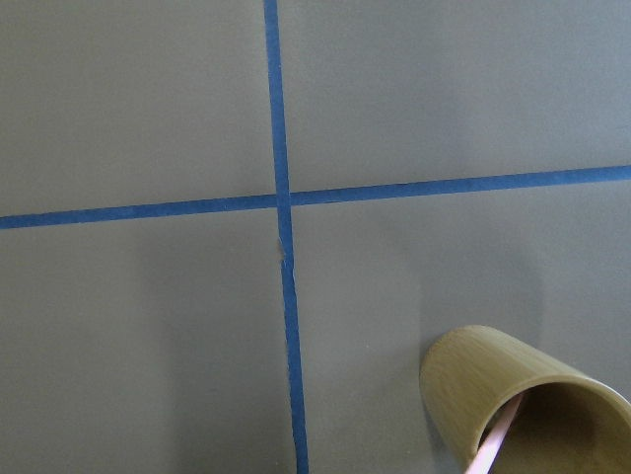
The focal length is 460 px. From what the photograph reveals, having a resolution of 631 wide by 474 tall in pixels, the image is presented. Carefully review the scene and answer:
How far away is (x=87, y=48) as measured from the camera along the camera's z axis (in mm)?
352

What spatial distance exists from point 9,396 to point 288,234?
0.824 ft

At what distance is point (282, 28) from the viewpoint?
346mm

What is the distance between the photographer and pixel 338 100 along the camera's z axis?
0.343 meters

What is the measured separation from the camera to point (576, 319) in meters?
0.331

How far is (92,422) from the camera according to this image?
34.9 centimetres

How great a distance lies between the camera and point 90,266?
1.149 feet

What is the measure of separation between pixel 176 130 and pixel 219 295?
130 mm

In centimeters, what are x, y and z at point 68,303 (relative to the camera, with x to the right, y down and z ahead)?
(-19.1, 5.2, 35.1)

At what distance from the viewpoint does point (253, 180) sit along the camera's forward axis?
1.132ft

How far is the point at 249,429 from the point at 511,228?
24.5 cm

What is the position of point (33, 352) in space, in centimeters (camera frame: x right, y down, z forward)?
(-22.0, 9.0, 35.2)

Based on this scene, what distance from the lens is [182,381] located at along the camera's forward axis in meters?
0.346

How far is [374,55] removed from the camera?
34.2 cm

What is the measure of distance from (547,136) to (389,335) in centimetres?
18.6

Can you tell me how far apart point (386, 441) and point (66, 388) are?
247mm

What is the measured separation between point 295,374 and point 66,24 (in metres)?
0.323

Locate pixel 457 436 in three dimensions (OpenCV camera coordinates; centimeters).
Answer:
(7.0, 9.9, 22.5)
